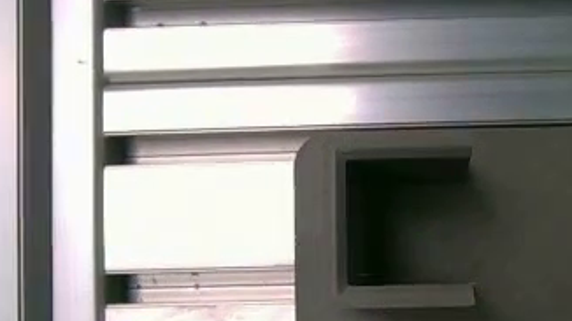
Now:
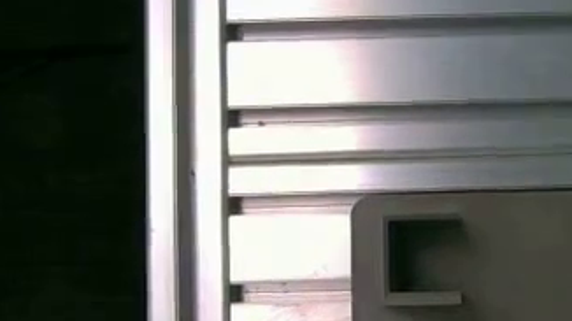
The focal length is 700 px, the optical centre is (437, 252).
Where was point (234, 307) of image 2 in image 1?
[112, 310]
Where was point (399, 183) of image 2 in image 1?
[376, 114]
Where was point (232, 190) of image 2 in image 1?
[110, 126]
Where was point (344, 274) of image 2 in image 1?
[287, 259]
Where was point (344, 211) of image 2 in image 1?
[288, 158]
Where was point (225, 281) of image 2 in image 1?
[98, 268]
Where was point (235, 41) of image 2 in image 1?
out of view
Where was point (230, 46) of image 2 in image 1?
out of view
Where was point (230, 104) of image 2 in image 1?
out of view
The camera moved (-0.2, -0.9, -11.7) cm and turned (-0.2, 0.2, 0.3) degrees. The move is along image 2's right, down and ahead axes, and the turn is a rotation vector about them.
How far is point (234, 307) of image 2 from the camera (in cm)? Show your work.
Same point in image 1: (112, 310)
Lens distortion: small
With the camera's turn undone = (112, 310) rotated by (0.2, -0.2, -0.3) degrees = (109, 309)
Parallax in x = 109 − 234 = -125 px
Pixels from centre = 109 − 437 = -328 px
Depth = (focal length × move right − pixels from centre × move ahead) / parallax = (700 × (-0.2) − (-328) × (-11.7)) / (-125) = (-140 − 3837.6) / (-125) = -3977.6 / (-125) = 31.8 cm
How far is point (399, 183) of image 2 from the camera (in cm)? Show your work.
Same point in image 1: (376, 114)
Lens distortion: small
With the camera's turn undone = (376, 114) rotated by (0.2, -0.2, -0.3) degrees = (373, 112)
Parallax in y = 112 − 183 = -71 px
Pixels from centre = 112 − 252 = -140 px
Depth = (focal length × move down − pixels from centre × move ahead) / parallax = (700 × (-0.9) − (-140) × (-11.7)) / (-71) = (-630 − 1638) / (-71) = -2268 / (-71) = 31.9 cm
